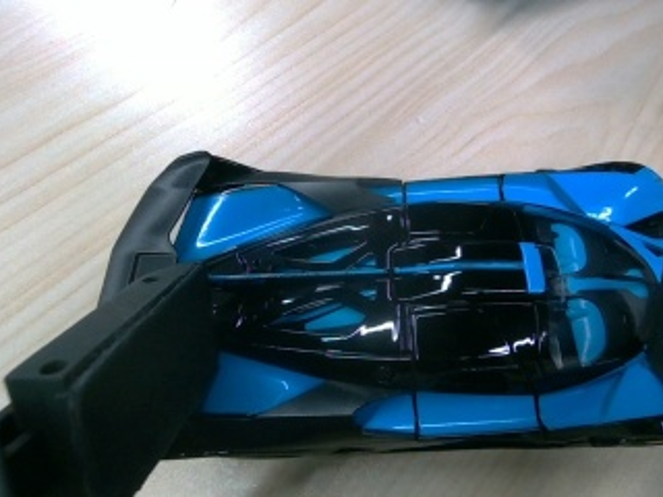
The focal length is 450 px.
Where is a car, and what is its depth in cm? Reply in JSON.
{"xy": [431, 301], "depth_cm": 9.3}
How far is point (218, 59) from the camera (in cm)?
17.6
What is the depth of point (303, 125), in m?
0.159
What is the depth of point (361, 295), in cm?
9.5
